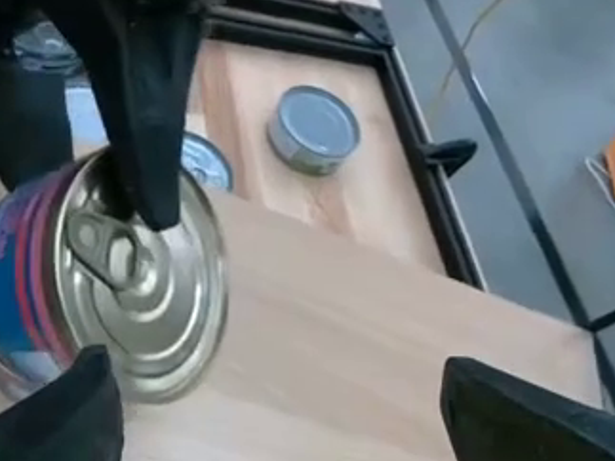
If the camera turned toward the pull-tab lid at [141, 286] and badly overshot, from which edge of the view would the pull-tab lid leave, left or right?
Right

Is the pull-tab lid closer to the left or right edge of the photo?
Left

